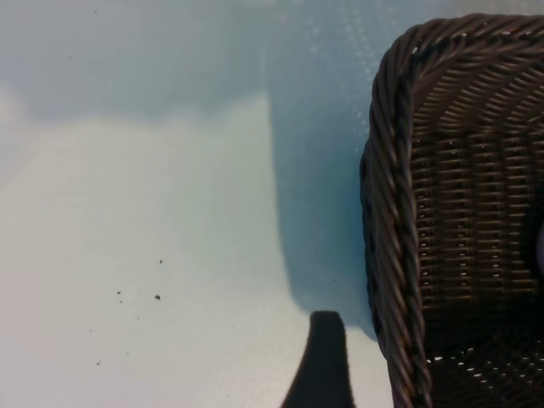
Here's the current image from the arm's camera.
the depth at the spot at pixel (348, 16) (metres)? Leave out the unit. 0.312
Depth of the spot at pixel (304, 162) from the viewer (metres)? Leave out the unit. 0.302
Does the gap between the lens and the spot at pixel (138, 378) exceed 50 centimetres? No.
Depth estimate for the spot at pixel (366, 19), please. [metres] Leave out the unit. 0.315
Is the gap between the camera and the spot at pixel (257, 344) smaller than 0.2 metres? No.
